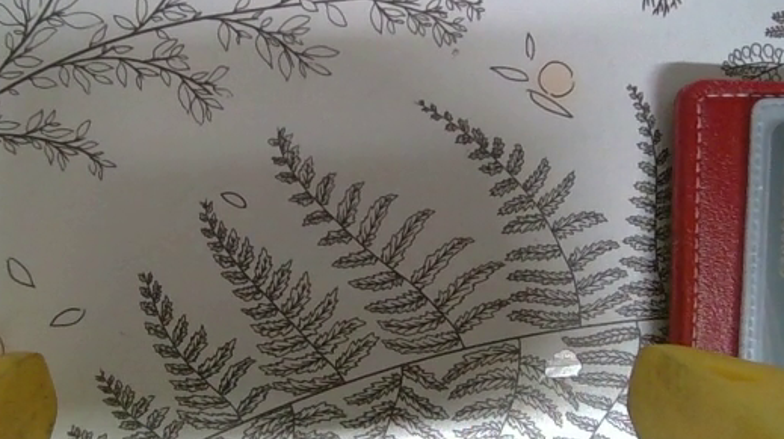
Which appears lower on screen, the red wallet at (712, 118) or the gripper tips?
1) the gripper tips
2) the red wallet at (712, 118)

1) the gripper tips

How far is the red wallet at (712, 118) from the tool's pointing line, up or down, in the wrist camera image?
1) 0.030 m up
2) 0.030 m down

1) 0.030 m up

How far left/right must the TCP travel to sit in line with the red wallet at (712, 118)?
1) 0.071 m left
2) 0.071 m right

2) 0.071 m right

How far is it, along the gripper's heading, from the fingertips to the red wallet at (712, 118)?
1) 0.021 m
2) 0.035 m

2) 0.035 m

